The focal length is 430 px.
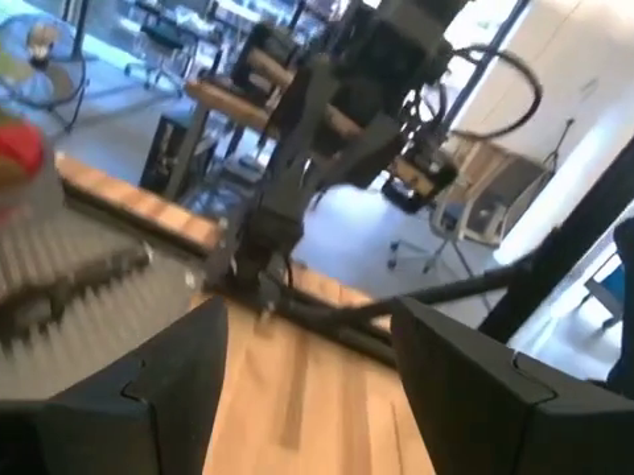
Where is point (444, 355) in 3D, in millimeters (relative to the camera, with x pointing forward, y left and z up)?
(82, -24, -22)

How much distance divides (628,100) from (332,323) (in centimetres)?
410.2

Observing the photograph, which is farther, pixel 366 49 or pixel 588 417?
pixel 366 49

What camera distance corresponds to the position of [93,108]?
309.4 centimetres

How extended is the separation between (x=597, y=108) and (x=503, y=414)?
15.162 feet

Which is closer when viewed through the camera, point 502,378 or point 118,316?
point 502,378

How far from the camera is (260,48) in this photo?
0.321 meters

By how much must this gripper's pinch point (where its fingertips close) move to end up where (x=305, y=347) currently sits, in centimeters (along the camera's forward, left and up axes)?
(49.8, 1.7, -13.7)

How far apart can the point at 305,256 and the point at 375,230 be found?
1092 mm

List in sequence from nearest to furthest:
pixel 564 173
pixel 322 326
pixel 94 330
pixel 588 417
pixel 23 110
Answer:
pixel 588 417
pixel 94 330
pixel 322 326
pixel 23 110
pixel 564 173

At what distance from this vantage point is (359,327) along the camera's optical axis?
68.0 cm

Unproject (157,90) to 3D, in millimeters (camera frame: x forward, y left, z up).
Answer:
(4102, 1574, 1455)

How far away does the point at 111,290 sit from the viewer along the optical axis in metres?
0.326

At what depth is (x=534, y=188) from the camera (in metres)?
2.939

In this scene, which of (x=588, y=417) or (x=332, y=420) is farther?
(x=332, y=420)

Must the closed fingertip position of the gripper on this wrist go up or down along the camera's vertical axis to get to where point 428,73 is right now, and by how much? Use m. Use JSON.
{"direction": "up", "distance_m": 0.136}

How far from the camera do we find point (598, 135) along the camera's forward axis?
12.585ft

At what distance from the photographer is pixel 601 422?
0.050 meters

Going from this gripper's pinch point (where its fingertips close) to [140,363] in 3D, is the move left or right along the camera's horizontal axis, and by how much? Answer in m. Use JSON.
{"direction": "left", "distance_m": 0.028}

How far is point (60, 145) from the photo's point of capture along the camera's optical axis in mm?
2410

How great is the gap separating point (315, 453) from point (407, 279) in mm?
2624

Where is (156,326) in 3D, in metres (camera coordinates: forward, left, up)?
(0.318, 0.124, -0.069)

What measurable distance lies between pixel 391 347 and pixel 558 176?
4025 millimetres

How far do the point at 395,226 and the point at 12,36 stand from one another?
3114 mm

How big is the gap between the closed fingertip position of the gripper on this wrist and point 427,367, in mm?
31

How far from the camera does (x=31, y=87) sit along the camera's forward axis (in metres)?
2.539

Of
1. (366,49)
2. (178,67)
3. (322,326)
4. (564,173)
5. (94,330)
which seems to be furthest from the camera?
(564,173)
